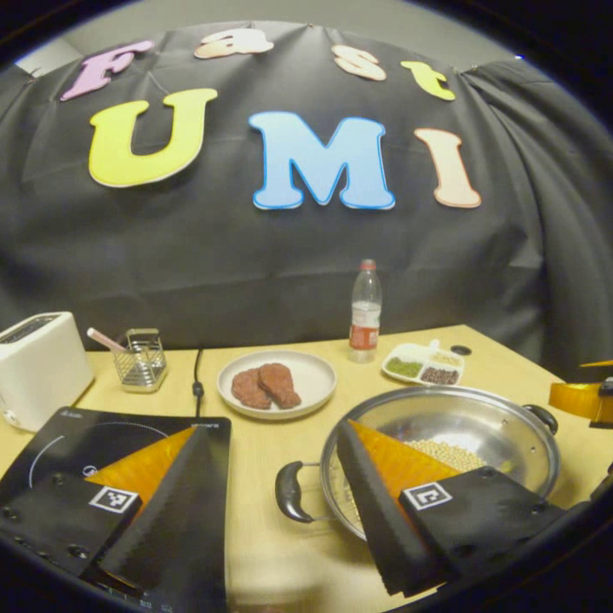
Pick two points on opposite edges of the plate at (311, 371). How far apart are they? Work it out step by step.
Physical size ~ 21.3 cm
Edges: (217, 384), (335, 384)
Size in the image = 335 - 217 = 118 px
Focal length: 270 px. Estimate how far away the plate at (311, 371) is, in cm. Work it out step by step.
Distance = focal length * physical size / size in the image = 270 * 21.3 / 118 = 48.7 cm
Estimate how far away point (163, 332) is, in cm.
63.4
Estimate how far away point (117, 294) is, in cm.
58.7
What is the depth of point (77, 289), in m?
0.569
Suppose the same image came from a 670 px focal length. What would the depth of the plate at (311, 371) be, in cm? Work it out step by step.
Distance = focal length * physical size / size in the image = 670 * 21.3 / 118 = 120.9 cm
